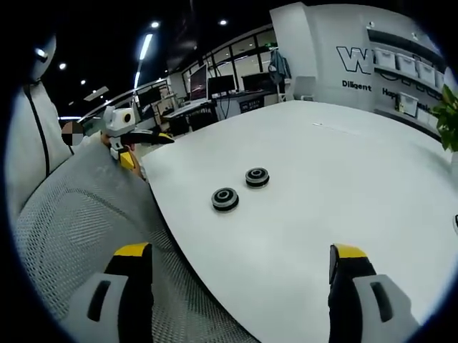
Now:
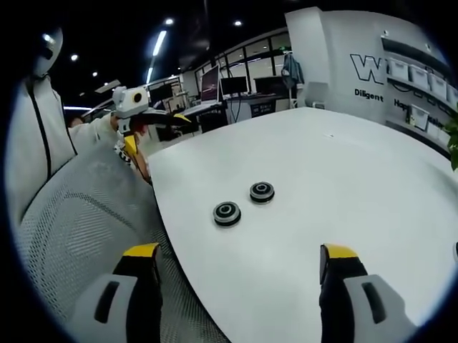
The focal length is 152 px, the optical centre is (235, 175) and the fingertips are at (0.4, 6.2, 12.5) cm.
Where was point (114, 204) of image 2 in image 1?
[113, 199]
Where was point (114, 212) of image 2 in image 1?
[114, 206]
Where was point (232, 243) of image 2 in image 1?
[232, 228]
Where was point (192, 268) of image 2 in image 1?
[195, 256]
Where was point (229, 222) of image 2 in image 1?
[227, 206]
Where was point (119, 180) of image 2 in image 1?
[115, 178]
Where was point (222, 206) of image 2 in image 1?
[220, 192]
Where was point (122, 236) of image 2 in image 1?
[121, 228]
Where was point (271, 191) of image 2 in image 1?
[266, 176]
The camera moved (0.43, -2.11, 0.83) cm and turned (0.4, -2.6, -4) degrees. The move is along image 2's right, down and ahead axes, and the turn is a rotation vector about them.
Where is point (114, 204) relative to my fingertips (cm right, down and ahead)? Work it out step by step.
Match in image 1: (113, 199)
Lens distortion: too large to triangulate
Depth by eye ~ 18.7 cm
Right of the camera ~ -19.7 cm
Down from the camera ~ 4.7 cm
From the fingertips = (right, down, depth) - fingertips = (-19.7, 4.7, 18.7) - (0.4, 6.2, 12.5) = (-20.1, -1.5, 6.2) cm
Is that point where the fingertips would close? no
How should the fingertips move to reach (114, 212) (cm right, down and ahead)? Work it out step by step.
Match in image 1: (114, 206)
Lens distortion: too large to triangulate
Depth by eye ~ 17.6 cm
Right of the camera ~ -18.8 cm
Down from the camera ~ 5.7 cm
From the fingertips = (right, down, depth) - fingertips = (-18.8, 5.7, 17.6) - (0.4, 6.2, 12.5) = (-19.2, -0.5, 5.1) cm
Is that point where the fingertips would close? no
